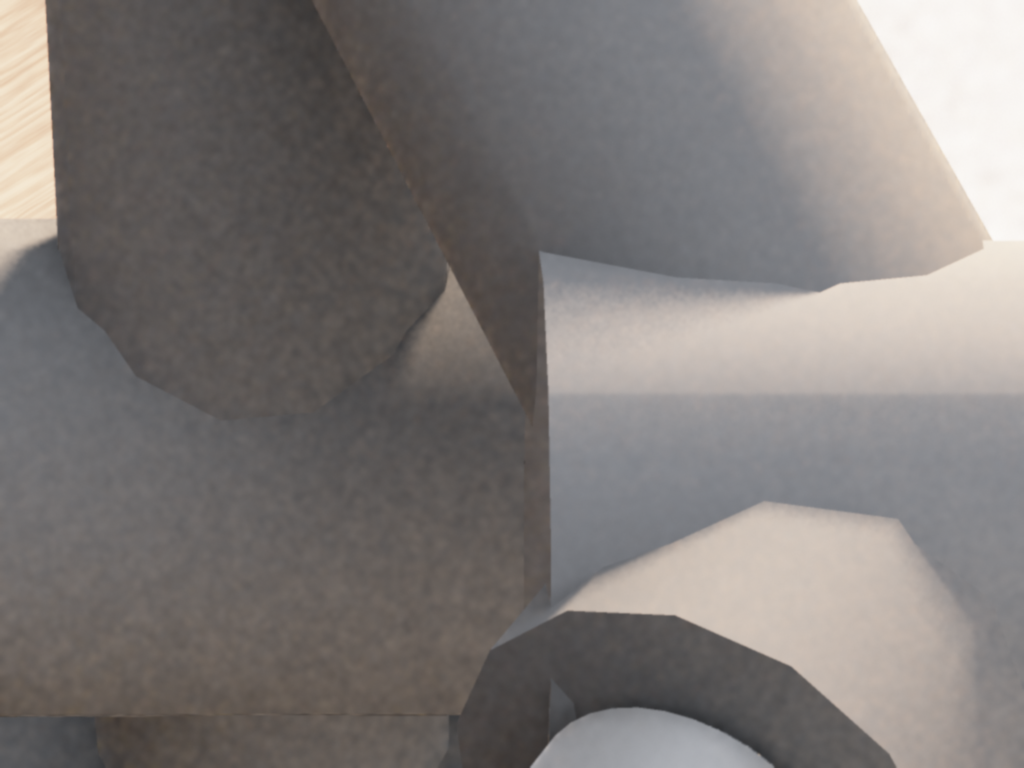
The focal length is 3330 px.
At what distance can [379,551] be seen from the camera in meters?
0.650

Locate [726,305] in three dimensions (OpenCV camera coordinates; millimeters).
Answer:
(32, -12, 504)

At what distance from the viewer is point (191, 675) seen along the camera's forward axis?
0.667 meters

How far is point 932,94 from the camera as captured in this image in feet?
2.586

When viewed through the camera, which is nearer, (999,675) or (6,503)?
(999,675)

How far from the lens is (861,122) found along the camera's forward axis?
0.523 m

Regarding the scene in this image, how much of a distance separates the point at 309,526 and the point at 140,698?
2.24 inches

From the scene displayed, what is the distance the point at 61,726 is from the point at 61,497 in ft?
0.403

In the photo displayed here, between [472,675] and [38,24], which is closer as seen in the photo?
[472,675]

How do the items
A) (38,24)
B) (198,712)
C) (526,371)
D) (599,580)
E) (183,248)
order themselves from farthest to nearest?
(38,24) → (198,712) → (183,248) → (526,371) → (599,580)

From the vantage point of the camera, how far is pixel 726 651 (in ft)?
1.520

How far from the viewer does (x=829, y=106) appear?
520 millimetres

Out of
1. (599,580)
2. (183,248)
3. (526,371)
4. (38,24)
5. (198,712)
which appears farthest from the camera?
(38,24)

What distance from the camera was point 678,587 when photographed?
47.1 cm

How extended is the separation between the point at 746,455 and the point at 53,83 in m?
0.216

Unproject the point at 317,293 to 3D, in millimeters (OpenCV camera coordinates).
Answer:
(-37, -17, 639)

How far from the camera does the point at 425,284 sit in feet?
2.158

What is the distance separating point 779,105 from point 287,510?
0.560 ft

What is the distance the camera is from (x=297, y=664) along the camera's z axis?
66.4 centimetres

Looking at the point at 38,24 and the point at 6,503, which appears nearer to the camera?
the point at 6,503

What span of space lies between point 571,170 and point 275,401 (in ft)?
0.475

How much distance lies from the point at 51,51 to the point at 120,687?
0.421 feet

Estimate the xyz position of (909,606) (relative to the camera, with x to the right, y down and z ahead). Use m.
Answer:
(0.057, 0.032, 0.476)
